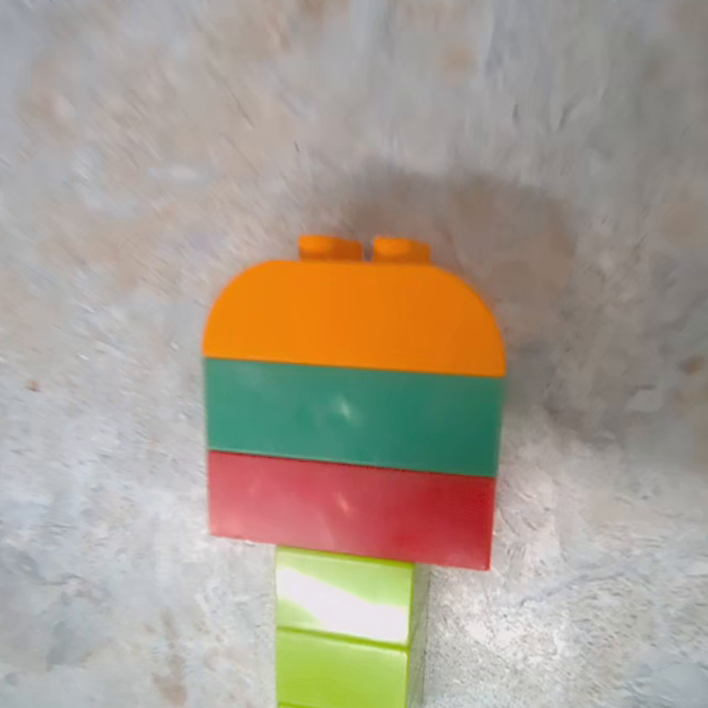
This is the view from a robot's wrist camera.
Input: Give an estimate of the overall length of the dark green brick. A rough figure will do.
Output: 6 centimeters
Input: Range to the dark green brick? A rough figure will do.
Output: 12 centimeters
Input: open gripper how much for the dark green brick? A rough figure will do.
Output: 2 centimeters
